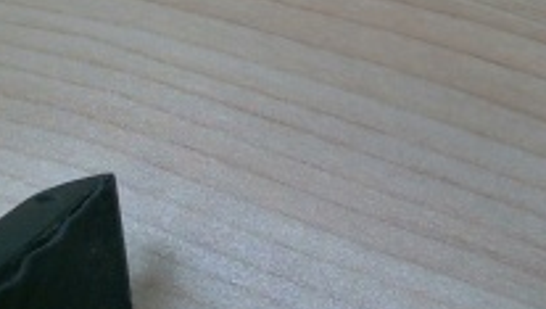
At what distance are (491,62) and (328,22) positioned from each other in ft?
0.114

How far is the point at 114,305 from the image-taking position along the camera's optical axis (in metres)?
0.084

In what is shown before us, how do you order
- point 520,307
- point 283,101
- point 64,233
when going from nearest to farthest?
1. point 64,233
2. point 520,307
3. point 283,101

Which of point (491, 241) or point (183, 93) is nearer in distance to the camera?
point (491, 241)

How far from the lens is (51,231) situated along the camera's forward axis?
6.8 cm

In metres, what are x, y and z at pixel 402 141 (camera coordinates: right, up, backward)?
(0.024, 0.002, -0.106)

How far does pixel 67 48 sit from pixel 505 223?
0.308ft

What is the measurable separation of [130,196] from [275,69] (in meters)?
0.037

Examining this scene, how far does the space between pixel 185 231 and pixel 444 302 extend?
0.046 meters

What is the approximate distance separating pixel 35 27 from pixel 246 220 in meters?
0.065

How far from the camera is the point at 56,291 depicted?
6.7 cm

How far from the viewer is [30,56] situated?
12.6 cm

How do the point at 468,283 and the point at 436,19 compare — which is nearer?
the point at 468,283

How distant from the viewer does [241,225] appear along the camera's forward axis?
10.2 centimetres

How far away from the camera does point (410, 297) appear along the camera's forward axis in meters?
0.092

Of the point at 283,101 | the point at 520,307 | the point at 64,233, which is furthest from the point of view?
the point at 283,101

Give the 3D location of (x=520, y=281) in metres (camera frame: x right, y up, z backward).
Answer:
(0.041, -0.021, -0.091)

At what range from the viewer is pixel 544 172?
9.9cm

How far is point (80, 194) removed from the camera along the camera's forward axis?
0.075 m

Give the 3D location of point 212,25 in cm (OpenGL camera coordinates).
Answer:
(-1.2, 2.7, -12.4)

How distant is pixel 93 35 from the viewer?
126 mm

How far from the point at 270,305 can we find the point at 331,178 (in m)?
0.025

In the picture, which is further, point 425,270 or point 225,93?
point 225,93
